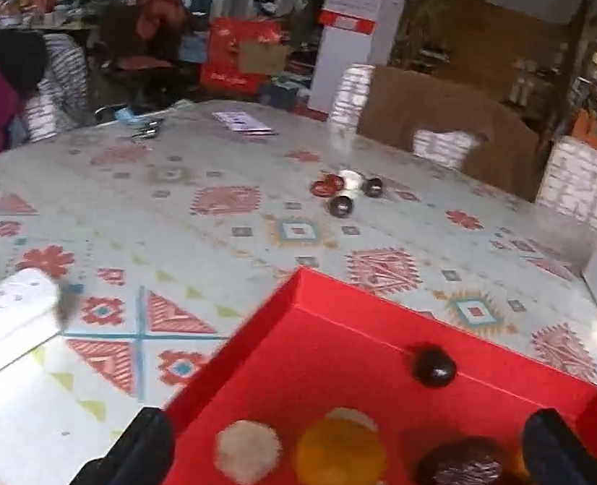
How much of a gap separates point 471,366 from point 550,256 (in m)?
0.312

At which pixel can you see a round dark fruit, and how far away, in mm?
[434,364], 257 mm

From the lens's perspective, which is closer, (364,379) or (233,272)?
(364,379)

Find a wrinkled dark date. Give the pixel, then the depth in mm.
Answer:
(459, 468), 186 mm

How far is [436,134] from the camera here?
0.912 m

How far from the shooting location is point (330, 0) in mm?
2391

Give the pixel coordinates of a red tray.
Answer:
[324,298]

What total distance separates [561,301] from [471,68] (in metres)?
3.561

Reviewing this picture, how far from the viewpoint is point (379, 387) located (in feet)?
0.847

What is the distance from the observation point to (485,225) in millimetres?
543

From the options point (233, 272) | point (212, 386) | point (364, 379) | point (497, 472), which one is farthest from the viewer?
point (233, 272)

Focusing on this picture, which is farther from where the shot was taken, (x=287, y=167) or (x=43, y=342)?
(x=287, y=167)

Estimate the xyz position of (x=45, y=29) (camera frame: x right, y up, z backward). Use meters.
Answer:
(-2.125, 1.789, -2.953)

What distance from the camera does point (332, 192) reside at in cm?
50.8

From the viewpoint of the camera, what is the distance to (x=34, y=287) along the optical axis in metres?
0.250

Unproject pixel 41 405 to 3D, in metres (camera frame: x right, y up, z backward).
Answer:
(-0.146, -0.085, -0.206)

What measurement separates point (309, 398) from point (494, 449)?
0.352ft

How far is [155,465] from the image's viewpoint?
0.300ft

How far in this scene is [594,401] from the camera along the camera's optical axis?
0.235 meters

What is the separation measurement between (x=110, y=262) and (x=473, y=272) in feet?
1.105
